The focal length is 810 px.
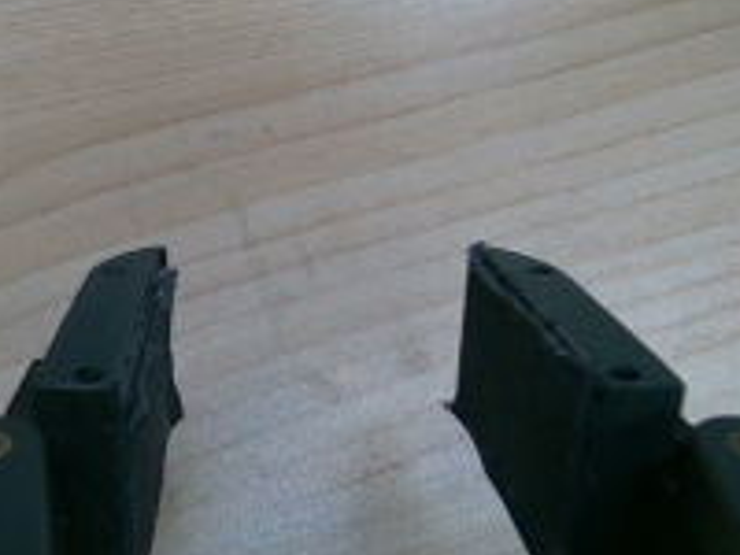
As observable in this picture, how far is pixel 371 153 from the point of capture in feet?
0.535

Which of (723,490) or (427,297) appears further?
(427,297)

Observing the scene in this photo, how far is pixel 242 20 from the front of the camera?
6.81 inches

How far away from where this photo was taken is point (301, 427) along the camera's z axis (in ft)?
0.443

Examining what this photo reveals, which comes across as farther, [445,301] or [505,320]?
[445,301]

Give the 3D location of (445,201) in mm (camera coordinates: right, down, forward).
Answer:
(14, -15, 161)

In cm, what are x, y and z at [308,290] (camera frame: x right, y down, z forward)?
(-1.2, 0.2, 14.7)

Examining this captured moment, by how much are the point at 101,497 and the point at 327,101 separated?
0.111 metres

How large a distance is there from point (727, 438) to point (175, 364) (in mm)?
88

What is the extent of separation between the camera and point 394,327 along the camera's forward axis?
146mm

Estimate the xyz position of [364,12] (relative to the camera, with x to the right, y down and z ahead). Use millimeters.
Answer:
(-2, -59, 180)

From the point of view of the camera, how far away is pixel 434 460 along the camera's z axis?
137 mm

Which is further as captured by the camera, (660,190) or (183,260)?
(660,190)

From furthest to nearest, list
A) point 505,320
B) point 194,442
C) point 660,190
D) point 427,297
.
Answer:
point 660,190 > point 427,297 > point 194,442 > point 505,320

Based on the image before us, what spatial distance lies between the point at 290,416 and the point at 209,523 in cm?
2.2

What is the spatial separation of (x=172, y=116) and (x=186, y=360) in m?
0.053

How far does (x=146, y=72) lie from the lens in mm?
162

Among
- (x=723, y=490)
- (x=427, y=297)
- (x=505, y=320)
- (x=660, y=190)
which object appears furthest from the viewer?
(x=660, y=190)

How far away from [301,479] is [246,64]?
0.286 ft

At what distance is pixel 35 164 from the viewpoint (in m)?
0.148

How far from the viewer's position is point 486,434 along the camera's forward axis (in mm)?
98

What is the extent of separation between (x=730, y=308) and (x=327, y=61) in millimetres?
92

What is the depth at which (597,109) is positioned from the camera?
0.585ft
